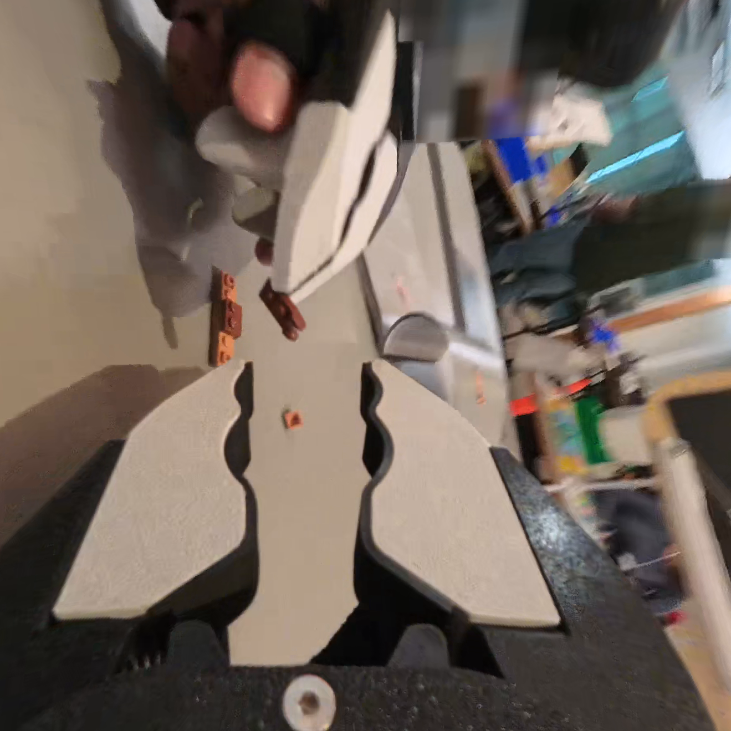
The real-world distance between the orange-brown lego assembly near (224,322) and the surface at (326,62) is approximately 10.3 cm.
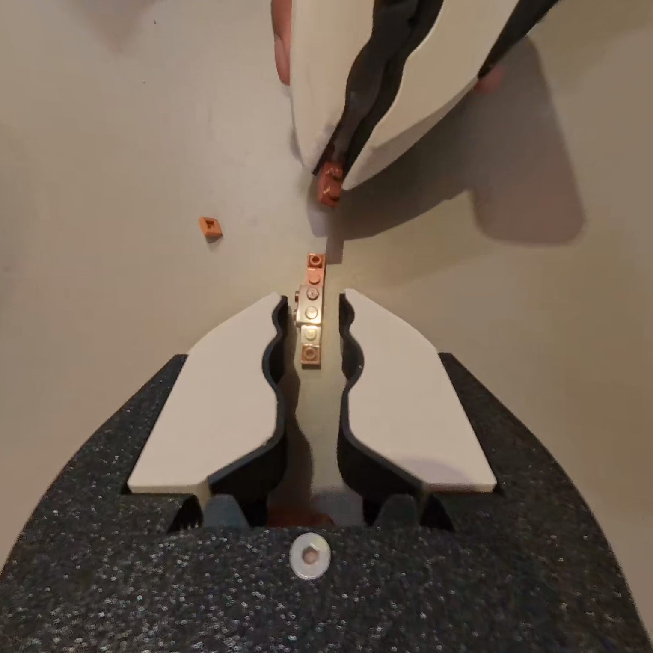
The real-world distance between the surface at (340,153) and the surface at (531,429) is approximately 14.3 cm.
